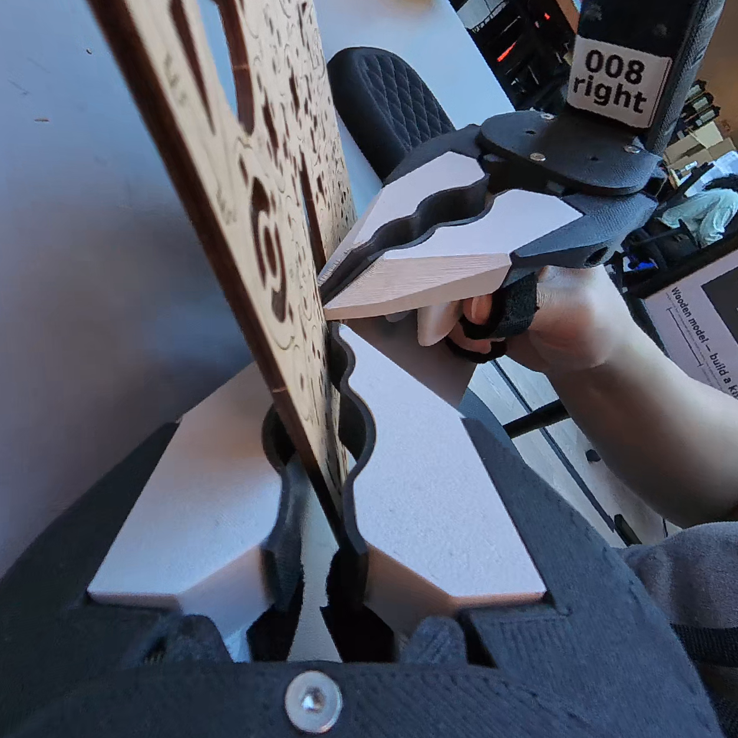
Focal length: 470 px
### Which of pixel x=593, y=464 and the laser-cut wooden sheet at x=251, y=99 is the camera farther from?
Pixel x=593, y=464.

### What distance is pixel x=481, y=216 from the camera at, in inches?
Approximately 6.9 in.

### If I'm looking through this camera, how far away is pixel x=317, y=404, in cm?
Approximately 9.7 cm.

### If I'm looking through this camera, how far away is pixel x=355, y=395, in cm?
Approximately 10.2 cm.

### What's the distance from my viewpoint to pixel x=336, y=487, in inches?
Approximately 4.2 in.

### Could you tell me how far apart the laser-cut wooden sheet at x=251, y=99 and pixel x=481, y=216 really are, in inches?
Approximately 4.5 in.

